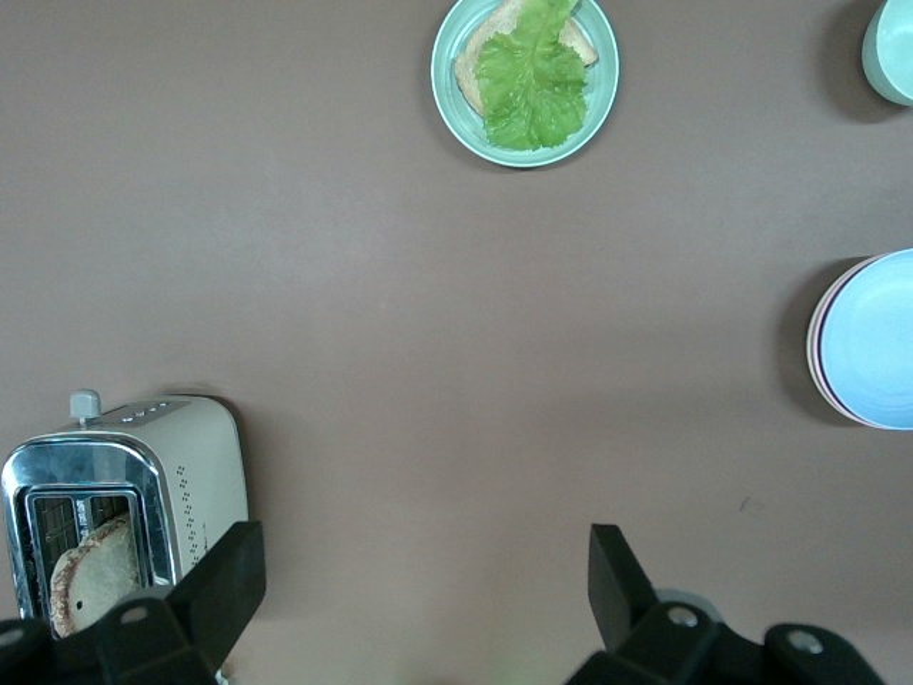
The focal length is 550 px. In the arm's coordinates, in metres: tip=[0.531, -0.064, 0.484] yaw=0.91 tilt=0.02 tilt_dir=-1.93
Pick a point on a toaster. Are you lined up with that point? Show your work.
Toaster: at (157, 460)
Where the gripper would land: (462, 361)
Error right in the image ≈ -0.279 m
Error up in the image ≈ -0.068 m
Image right, in the arm's axes = (cos(yaw), sin(yaw)) = (cos(0.91), sin(0.91)) = (0.614, 0.790)
Image up, in the arm's axes = (-sin(yaw), cos(yaw)) = (-0.790, 0.614)
Move = error right × image right + error up × image up = -0.279 × (0.614, 0.790) + (-0.068) × (-0.790, 0.614) = (-0.118, -0.262) m
Target = tip + move = (0.531, -0.064) + (-0.118, -0.262) = (0.413, -0.326) m
Length of the move = √((-0.118)² + (-0.262)²) = 0.287 m
Lined up (within 0.02 m)? 0.287 ≥ 0.02, so no
